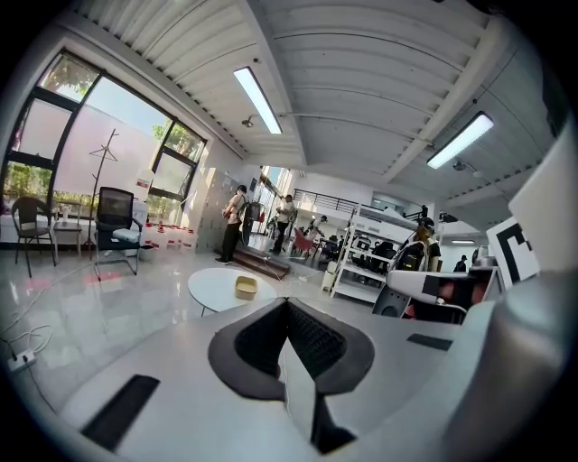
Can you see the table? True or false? True
